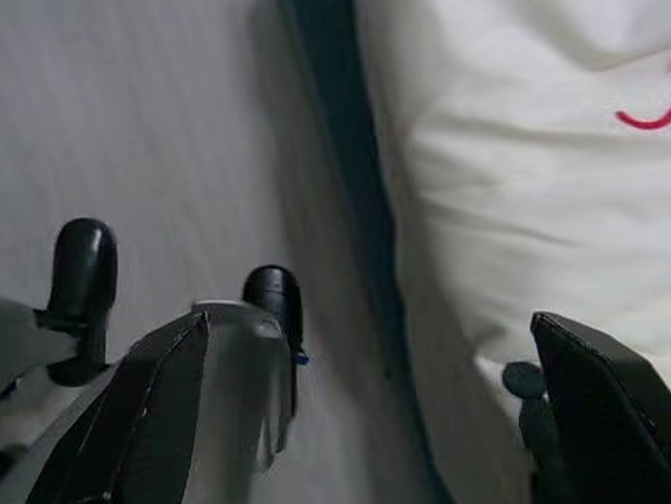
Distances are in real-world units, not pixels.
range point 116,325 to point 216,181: 21.6 cm.
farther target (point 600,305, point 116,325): Point 116,325.
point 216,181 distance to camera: 66.3 cm.
